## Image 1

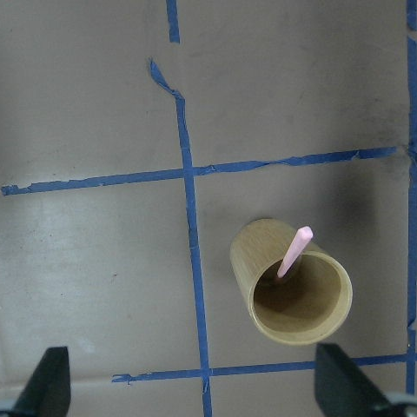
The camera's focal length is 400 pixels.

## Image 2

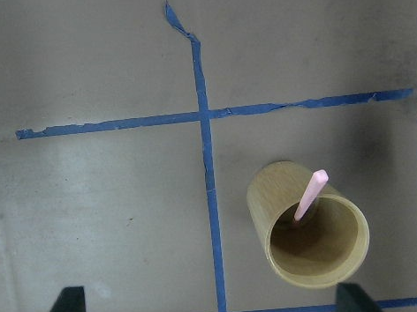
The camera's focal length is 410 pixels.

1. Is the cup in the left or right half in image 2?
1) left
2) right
2)
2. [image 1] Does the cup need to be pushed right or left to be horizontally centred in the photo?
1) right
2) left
2)
